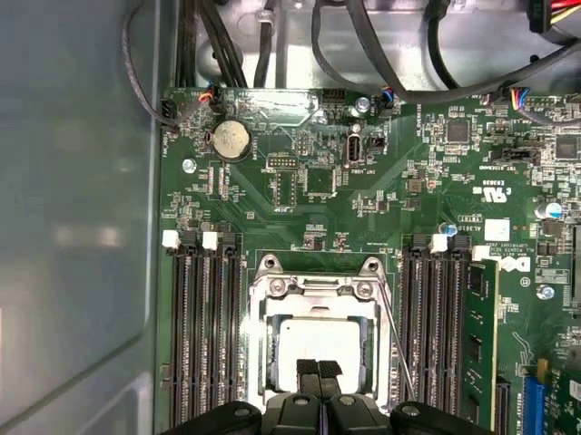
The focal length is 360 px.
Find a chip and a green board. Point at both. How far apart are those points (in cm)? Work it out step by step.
Chip: pixel (458, 127), depth ~ 19.3 cm
Green board: pixel (289, 201), depth ~ 19.7 cm
Difference across the image ~ 10.0 cm
Depth difference = 19.7 - 19.3 = 0.4 cm
Total distance = sqrt(difference across the image**2 + depth difference**2) = sqrt(10.0**2 + 0.4**2) = 10.0 cm
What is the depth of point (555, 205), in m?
0.183
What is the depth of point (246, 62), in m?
0.216
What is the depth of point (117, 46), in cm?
15.7
